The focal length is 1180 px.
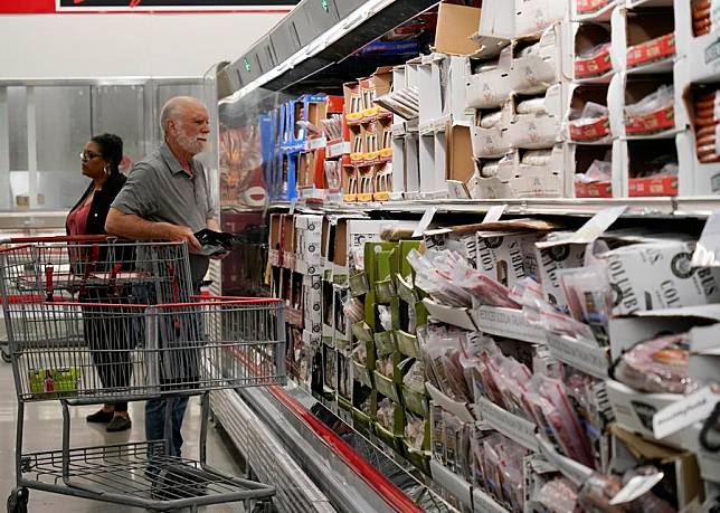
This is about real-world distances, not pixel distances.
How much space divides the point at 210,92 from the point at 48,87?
14.3 feet

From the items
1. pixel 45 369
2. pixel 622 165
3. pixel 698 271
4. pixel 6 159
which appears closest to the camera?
pixel 698 271

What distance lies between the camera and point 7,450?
662 cm

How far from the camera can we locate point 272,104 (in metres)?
6.96

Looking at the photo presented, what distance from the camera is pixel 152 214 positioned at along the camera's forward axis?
5.31m

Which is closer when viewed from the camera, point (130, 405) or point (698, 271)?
point (698, 271)

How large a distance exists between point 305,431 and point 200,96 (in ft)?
25.8

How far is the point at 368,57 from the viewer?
5.61m

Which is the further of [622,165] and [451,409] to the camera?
[451,409]

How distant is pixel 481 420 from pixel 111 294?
2677 millimetres

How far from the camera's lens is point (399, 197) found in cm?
426

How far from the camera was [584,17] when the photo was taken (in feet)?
8.26

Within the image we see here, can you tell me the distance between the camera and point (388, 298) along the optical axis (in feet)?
12.2

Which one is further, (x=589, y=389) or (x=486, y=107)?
(x=486, y=107)

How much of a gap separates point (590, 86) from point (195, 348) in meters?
1.86

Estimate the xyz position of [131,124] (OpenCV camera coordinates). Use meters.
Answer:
(-2.35, -1.36, 12.14)

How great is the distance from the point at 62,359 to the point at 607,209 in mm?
2421

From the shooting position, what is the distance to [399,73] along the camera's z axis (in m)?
4.43

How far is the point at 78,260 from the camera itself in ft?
15.2

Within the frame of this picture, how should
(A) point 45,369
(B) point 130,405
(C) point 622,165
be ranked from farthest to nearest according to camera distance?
(B) point 130,405
(A) point 45,369
(C) point 622,165

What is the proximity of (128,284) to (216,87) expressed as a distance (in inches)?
128

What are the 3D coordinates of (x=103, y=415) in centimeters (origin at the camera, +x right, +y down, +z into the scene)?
(-165, 102, 757)

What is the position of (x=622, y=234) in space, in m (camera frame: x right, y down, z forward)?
(0.50, -0.04, 2.23)
